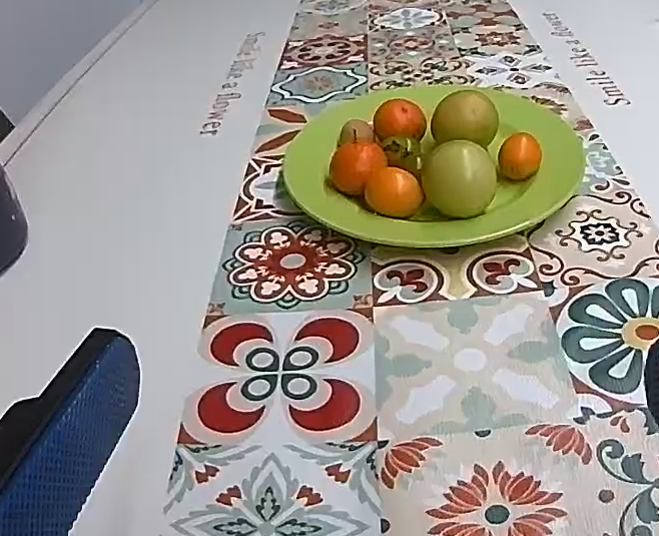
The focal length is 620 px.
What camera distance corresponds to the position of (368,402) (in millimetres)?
306

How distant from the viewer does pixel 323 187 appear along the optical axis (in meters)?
0.431

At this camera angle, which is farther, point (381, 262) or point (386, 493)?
point (381, 262)

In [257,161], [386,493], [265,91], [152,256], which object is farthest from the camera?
[265,91]

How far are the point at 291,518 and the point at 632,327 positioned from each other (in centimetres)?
20.6

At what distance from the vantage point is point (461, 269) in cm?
37.2

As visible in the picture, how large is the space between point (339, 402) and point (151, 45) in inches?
25.10

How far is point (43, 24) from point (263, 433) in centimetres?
150.8

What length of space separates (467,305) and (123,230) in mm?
258

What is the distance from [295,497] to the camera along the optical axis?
10.58 inches

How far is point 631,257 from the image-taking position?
354 millimetres

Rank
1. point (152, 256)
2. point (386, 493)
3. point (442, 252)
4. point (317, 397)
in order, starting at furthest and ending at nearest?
point (152, 256) → point (442, 252) → point (317, 397) → point (386, 493)

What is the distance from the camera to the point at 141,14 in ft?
2.993

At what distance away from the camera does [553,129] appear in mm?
444

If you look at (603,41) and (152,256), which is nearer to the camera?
(152,256)

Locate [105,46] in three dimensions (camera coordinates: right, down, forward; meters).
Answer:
(-0.328, -0.303, 0.802)

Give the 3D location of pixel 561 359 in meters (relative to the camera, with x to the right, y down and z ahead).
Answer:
(0.120, 0.051, 0.306)

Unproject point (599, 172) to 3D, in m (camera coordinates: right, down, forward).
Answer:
(0.203, -0.067, 0.428)

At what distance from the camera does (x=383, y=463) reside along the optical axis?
0.277 meters

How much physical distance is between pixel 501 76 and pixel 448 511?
45.2 cm

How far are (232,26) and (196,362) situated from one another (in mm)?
596

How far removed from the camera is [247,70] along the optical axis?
0.659 meters

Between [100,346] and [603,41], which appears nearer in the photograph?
[100,346]
